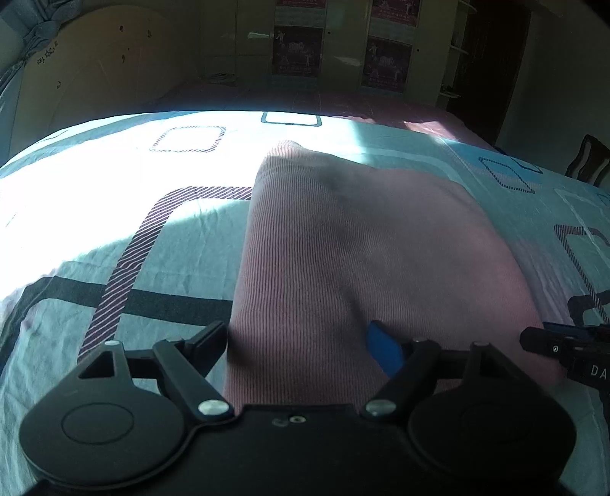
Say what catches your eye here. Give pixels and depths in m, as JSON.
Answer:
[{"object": "patterned bed sheet", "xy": [114, 214], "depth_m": 0.249}, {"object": "pink ribbed garment", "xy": [362, 244], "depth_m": 0.188}]

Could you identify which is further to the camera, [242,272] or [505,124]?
[505,124]

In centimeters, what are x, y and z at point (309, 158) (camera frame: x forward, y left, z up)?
(27.6, -1.0, 10.3)

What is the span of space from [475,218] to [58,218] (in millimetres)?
444

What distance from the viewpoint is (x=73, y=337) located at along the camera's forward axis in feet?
0.493

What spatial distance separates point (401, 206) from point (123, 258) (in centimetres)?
24.8

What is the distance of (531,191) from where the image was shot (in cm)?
39.6

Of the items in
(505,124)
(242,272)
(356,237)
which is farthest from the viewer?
(505,124)

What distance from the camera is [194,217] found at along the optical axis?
0.260m

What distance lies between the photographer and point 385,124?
119.5cm

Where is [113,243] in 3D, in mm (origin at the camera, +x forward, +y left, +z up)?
(220, 171, 15)

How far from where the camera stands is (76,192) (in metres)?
0.271

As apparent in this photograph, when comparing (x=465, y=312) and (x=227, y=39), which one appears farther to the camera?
(x=227, y=39)

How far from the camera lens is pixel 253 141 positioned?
38.7 centimetres

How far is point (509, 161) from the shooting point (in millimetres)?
482

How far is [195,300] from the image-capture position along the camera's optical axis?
0.193 m

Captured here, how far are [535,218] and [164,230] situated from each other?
1.662 feet

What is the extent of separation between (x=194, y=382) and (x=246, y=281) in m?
0.089
